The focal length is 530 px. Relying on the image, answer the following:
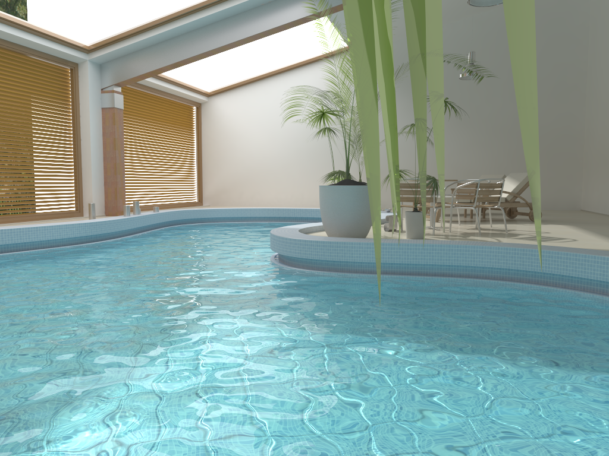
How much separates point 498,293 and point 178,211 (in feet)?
27.5

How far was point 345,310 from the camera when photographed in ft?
12.6

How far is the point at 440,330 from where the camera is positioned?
3.33 metres

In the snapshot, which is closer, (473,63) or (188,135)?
(473,63)

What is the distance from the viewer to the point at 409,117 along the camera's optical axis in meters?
13.9

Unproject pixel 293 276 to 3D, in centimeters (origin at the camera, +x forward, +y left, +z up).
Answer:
(527, 11, -48)

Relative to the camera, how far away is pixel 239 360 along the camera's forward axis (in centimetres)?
277

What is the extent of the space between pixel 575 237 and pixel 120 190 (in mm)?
8406

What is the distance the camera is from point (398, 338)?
316 centimetres

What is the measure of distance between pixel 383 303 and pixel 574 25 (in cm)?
1186

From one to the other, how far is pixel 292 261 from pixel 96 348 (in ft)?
10.3

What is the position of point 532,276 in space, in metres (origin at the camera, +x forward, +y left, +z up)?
(4.88, -2.11, -0.45)

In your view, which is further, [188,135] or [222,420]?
[188,135]

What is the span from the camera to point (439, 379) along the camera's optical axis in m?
2.49

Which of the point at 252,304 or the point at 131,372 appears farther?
the point at 252,304

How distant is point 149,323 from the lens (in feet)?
11.5

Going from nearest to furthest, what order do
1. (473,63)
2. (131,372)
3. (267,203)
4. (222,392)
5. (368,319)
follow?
(222,392) → (131,372) → (368,319) → (473,63) → (267,203)

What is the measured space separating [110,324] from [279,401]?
1.70 metres

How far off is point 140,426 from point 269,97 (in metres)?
13.6

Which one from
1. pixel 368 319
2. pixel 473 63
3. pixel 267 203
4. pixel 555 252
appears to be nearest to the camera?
pixel 368 319

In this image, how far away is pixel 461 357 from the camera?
9.24 feet

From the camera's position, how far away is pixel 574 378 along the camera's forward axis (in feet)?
8.23

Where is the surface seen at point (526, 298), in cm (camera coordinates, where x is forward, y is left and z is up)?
(424, -178, -57)
